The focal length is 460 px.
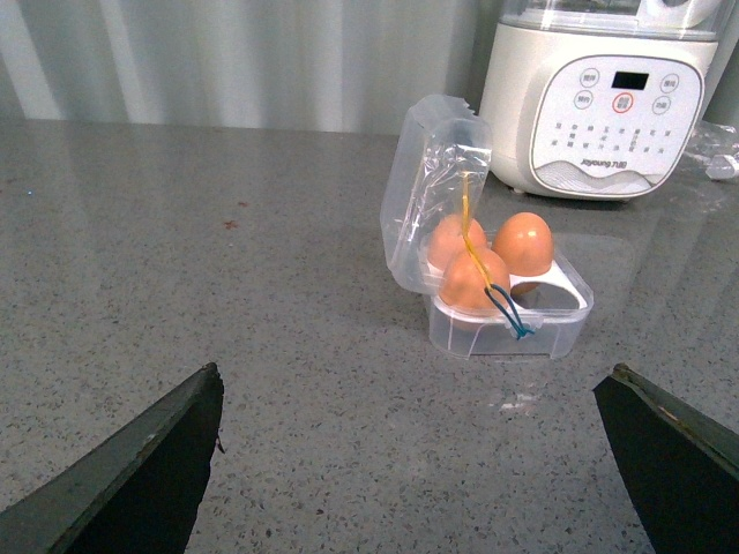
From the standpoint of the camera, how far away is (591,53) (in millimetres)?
402

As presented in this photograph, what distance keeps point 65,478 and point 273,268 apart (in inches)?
11.76

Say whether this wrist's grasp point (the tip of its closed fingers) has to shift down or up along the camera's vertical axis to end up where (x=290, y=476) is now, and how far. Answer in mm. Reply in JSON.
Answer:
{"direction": "down", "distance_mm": 64}

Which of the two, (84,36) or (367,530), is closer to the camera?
(367,530)

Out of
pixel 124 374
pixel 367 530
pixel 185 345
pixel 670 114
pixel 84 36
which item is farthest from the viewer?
pixel 84 36

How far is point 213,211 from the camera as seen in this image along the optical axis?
45.1cm

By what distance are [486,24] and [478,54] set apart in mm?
38

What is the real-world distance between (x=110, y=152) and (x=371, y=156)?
13.71 inches

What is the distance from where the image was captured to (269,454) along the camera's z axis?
21.3 cm

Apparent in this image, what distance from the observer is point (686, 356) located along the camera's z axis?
291 millimetres

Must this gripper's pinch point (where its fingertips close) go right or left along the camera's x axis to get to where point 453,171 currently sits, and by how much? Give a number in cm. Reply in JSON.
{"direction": "right", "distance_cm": 3.0}

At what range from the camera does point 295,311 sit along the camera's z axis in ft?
1.024

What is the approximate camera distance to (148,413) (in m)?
0.082

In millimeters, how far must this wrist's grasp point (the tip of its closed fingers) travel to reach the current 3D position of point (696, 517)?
55

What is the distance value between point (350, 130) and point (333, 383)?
54.5 cm

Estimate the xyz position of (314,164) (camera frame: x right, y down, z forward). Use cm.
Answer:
(-7.0, -15.5, 59.9)

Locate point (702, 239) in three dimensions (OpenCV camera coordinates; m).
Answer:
(0.331, -0.044, 0.452)

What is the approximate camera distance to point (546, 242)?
0.981 ft

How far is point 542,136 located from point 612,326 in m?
0.213

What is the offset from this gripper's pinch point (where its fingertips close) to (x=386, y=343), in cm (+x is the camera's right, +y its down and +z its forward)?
(0.2, 1.5, 18.5)

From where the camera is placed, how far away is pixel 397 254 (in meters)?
0.251

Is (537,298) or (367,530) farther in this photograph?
(537,298)

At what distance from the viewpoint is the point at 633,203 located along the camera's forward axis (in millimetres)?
525

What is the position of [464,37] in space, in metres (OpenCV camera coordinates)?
(0.135, -0.346, 0.643)

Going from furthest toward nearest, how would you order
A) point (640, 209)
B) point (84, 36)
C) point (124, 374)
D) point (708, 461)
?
point (84, 36), point (640, 209), point (124, 374), point (708, 461)

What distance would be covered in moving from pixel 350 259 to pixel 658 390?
301 millimetres

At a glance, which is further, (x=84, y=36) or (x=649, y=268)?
(x=84, y=36)
